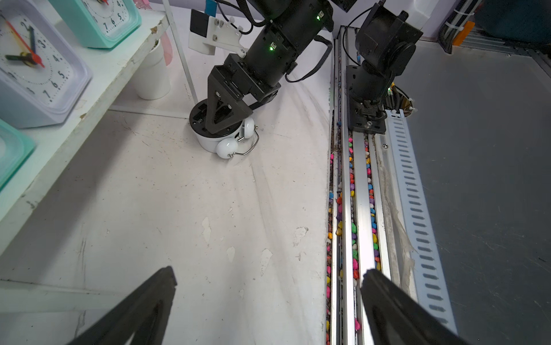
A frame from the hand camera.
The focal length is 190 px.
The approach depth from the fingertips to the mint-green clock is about 16.1 cm.
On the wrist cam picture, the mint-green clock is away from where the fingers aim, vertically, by 12.2 cm up.
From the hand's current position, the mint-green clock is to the left.
